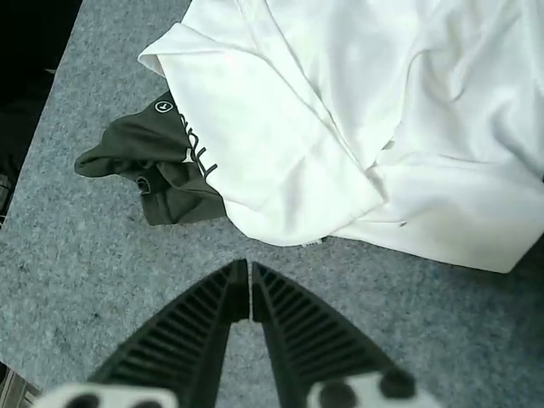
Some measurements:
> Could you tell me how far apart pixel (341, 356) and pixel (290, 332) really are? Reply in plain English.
The distance from pixel (341, 356) to pixel (290, 332) is 1.5 cm.
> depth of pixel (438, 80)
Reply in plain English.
Pixel (438, 80) is at a depth of 19.5 cm.
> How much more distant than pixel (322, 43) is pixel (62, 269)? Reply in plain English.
The front-to-back separation from pixel (322, 43) back to pixel (62, 269) is 11.1 cm.
